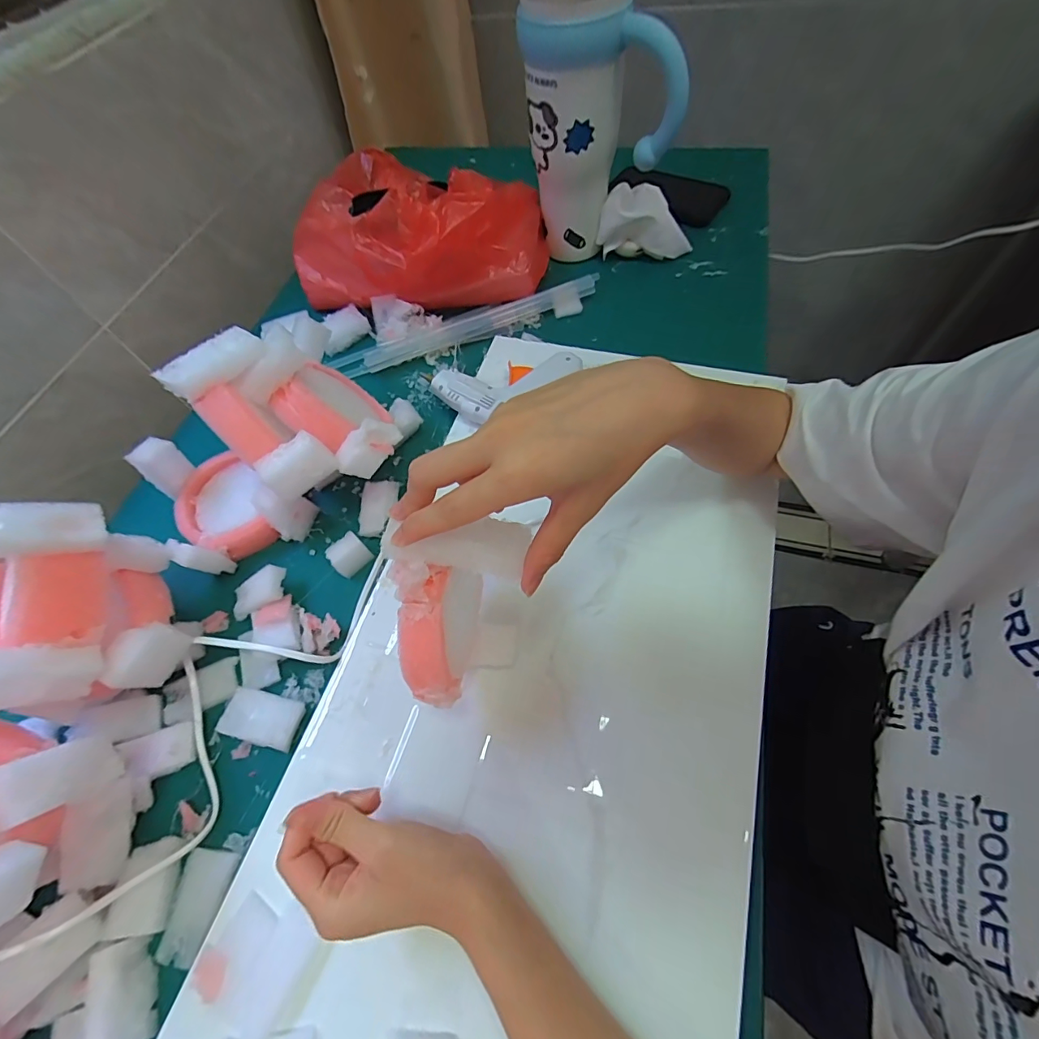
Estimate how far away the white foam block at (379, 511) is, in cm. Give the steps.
Endpoints: (381, 480), (374, 536)
True span ≈ 5.1 cm
Span in pixels = √((381 − 374)² + (536 − 480)²) = 56 px
Focal length ≈ 460 px
Distance = focal length × true span / span in pixels = 460 × 5.1 / 56 = 41.9 cm
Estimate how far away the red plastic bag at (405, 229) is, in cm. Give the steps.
Endpoints: (292, 238), (545, 238)
True span ≈ 28.7 cm
Span in pixels = 545 − 292 = 253 px
Distance = focal length × true span / span in pixels = 460 × 28.7 / 253 = 52.2 cm
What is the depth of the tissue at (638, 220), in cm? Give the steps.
Endpoints: (597, 242), (689, 242)
True span ≈ 10.9 cm
Span in pixels = 689 − 597 = 92 px
Distance = focal length × true span / span in pixels = 460 × 10.9 / 92 = 54.5 cm
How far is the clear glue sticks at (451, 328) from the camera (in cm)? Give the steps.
Endpoints: (338, 370), (595, 290)
True span ≈ 30.0 cm
Span in pixels = √((595 − 338)² + (370 − 290)²) = 269 px
Distance = focal length × true span / span in pixels = 460 × 30.0 / 269 = 51.3 cm
